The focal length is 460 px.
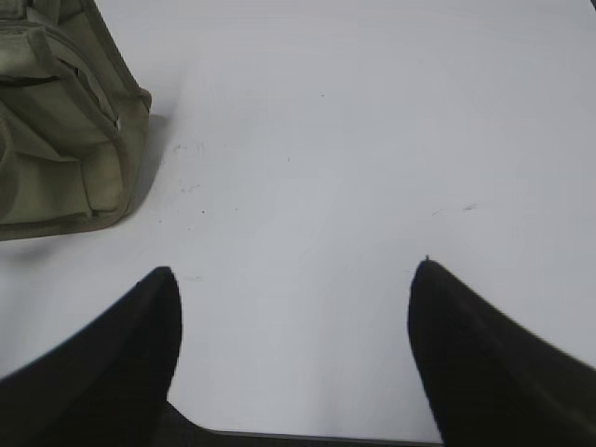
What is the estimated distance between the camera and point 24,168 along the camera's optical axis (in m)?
0.369

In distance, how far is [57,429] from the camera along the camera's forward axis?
0.062m

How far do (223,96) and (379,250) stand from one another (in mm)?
252

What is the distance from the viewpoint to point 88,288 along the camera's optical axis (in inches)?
14.39

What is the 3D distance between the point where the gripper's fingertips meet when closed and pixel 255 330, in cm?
22.1

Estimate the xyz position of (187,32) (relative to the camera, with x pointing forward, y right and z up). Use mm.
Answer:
(580, -142, 220)

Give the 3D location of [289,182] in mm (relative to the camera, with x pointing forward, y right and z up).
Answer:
(408, -10, 22)

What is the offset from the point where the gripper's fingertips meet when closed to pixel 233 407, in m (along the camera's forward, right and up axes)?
(0.182, -0.043, -0.107)

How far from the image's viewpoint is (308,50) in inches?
20.65

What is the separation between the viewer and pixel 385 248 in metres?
0.358

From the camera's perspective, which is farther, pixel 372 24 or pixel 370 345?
pixel 372 24

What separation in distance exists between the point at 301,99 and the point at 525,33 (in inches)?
9.95

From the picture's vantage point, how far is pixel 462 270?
342 mm

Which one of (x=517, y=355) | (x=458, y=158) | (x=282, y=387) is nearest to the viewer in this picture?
(x=517, y=355)

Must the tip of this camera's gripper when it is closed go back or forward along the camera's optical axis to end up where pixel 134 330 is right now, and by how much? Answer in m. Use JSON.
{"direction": "back", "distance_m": 0.031}

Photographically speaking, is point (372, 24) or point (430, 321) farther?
point (372, 24)

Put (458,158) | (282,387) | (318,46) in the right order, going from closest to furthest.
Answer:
(282,387), (458,158), (318,46)

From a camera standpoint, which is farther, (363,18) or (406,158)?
(363,18)

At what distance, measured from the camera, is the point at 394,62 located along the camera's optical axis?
0.491 metres

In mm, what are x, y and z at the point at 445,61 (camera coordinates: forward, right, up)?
(481, 152, 151)

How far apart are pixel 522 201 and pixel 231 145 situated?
0.264 meters

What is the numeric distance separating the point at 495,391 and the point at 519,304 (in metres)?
0.280

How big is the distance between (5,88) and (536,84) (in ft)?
1.483

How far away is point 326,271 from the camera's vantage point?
1.153 feet

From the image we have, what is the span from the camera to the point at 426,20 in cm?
52.9

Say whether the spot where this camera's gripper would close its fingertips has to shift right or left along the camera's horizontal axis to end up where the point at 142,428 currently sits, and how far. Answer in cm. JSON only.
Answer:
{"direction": "left", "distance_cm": 3.2}
